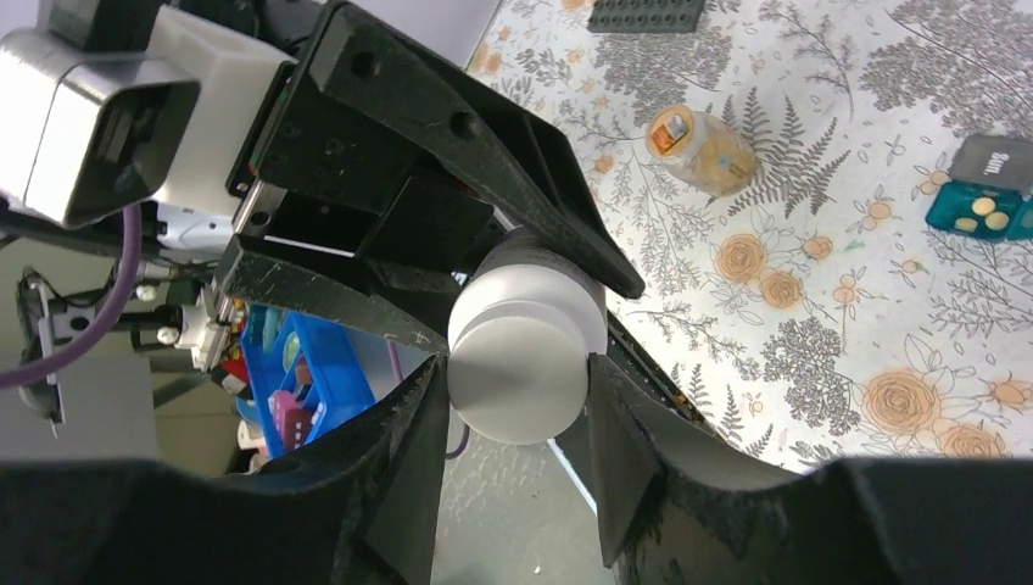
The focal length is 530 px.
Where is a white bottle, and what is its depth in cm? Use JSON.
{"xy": [529, 311], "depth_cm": 14.1}
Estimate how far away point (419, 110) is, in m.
0.15
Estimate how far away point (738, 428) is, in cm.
40.8
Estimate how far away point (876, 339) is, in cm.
35.0
